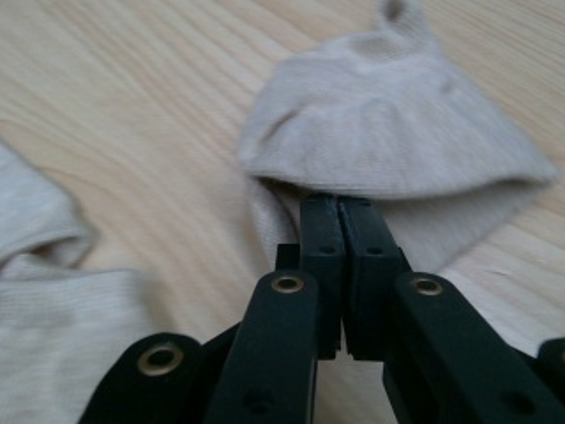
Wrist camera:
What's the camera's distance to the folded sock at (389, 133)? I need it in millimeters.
114 millimeters
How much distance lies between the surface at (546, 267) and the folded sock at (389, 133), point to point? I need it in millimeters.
62 millimeters
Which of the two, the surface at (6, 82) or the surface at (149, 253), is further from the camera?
the surface at (6, 82)
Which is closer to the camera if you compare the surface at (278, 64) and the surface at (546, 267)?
the surface at (546, 267)
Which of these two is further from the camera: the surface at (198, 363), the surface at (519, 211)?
the surface at (519, 211)
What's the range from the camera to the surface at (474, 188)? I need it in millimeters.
103 millimeters
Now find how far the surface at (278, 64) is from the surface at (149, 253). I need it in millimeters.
84 millimeters
